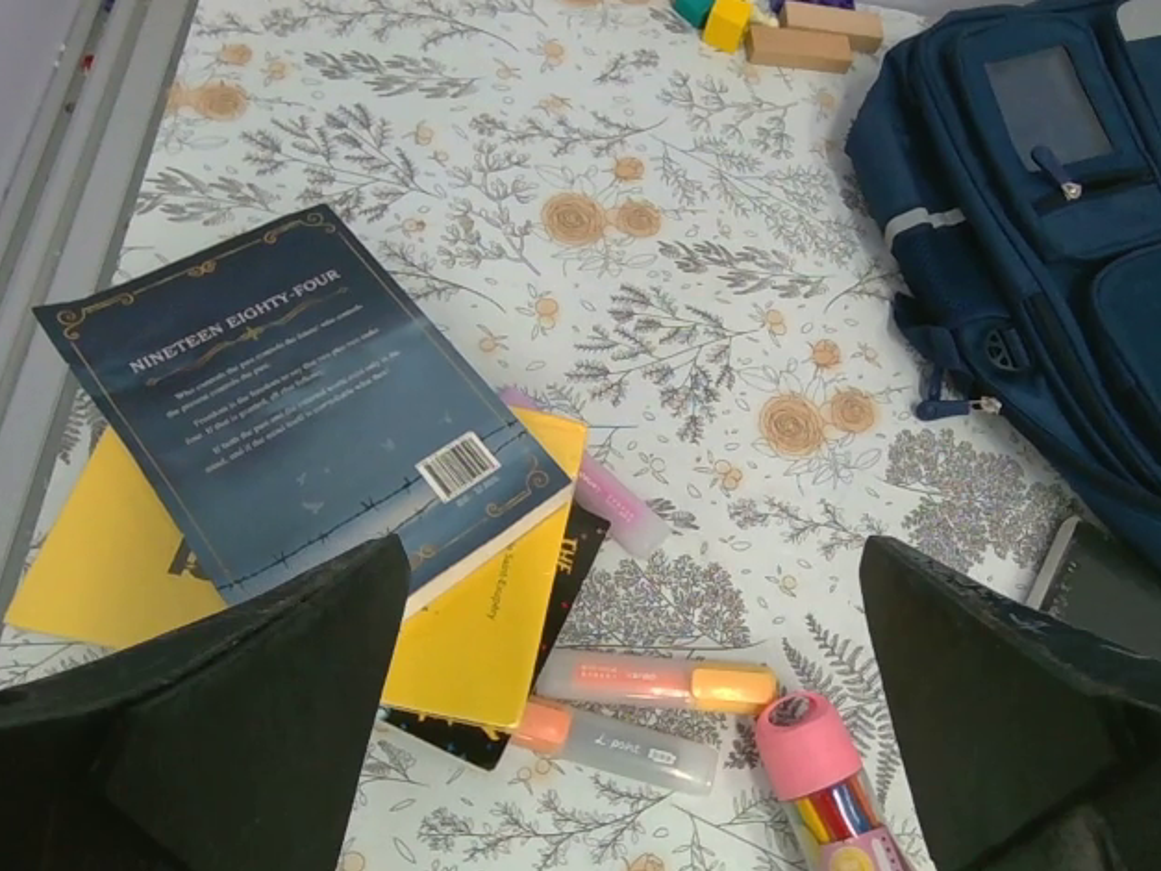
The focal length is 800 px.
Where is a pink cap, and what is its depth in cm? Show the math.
Pixel: (808, 751)
Endpoints: (784, 698), (823, 788)
Span in pixels = √((823 - 784)² + (788 - 698)²) = 98 px
True span ≈ 4.4 cm
Distance from the camera = focal length · true span / span in pixels = 800 · 4.4 / 98 = 35.9 cm
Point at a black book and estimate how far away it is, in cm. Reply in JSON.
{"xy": [1102, 592], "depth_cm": 43.8}
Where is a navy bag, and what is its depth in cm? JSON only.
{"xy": [1130, 186], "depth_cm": 50.5}
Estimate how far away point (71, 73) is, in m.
0.487
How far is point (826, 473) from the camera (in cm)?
45.5
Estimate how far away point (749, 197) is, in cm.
52.0
